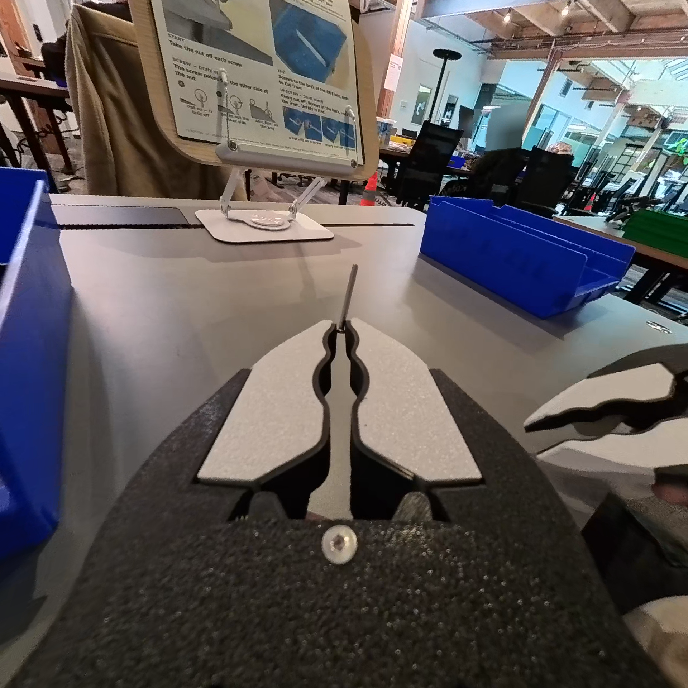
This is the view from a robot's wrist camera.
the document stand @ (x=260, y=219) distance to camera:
54.2 cm
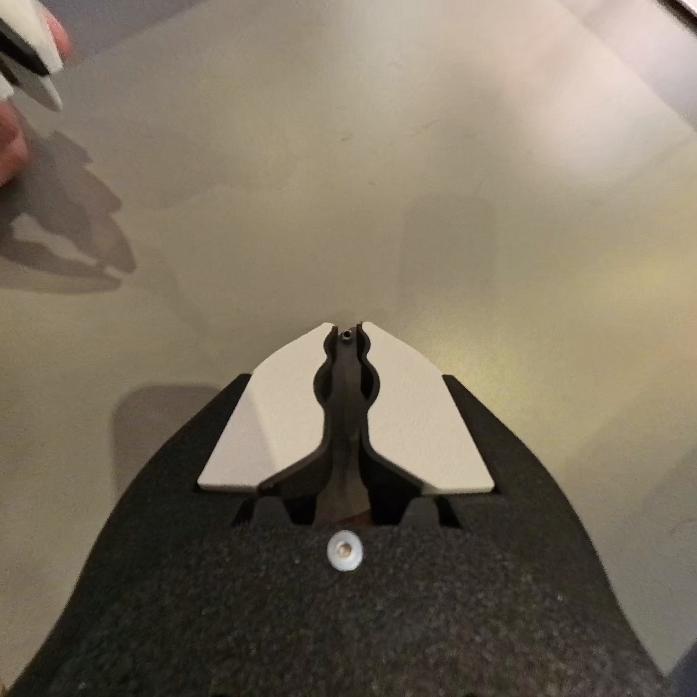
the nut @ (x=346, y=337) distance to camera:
14.7 cm
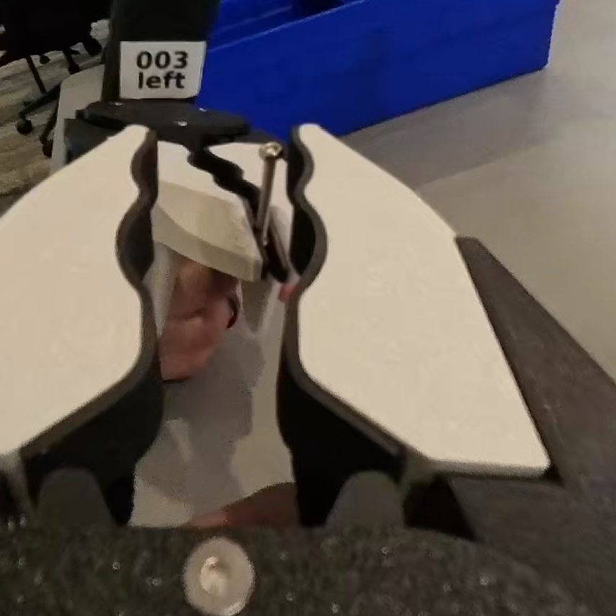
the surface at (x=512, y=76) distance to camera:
45.1 cm
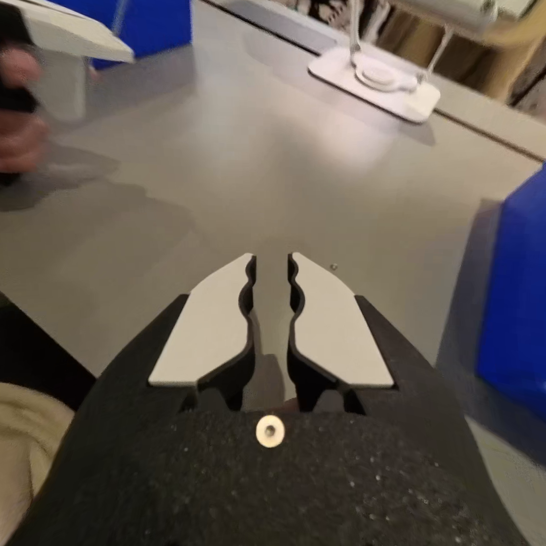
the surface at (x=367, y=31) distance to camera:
190.2 cm
